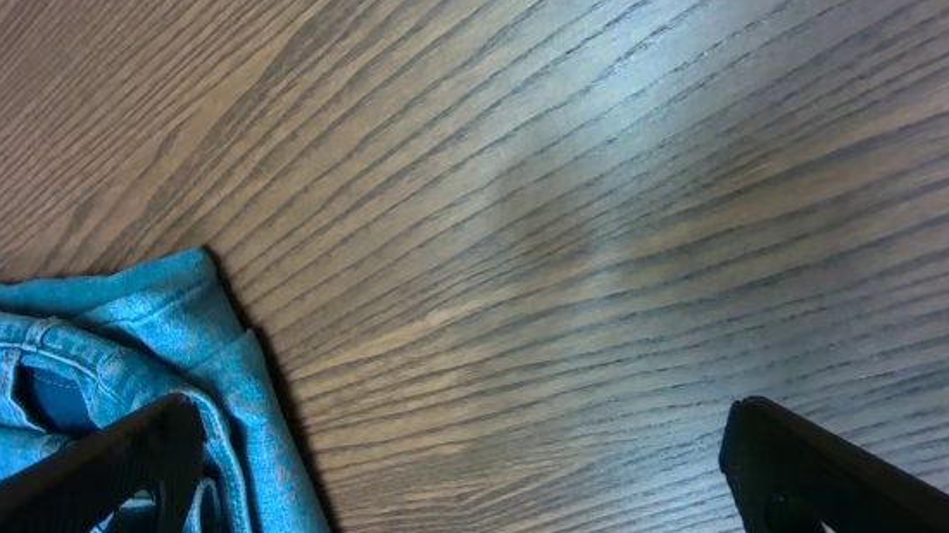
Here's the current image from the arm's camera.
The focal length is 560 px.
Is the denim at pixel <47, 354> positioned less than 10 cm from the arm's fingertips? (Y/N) N
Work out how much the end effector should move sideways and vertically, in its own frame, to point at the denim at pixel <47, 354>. left by 18.5 cm, down by 8.5 cm
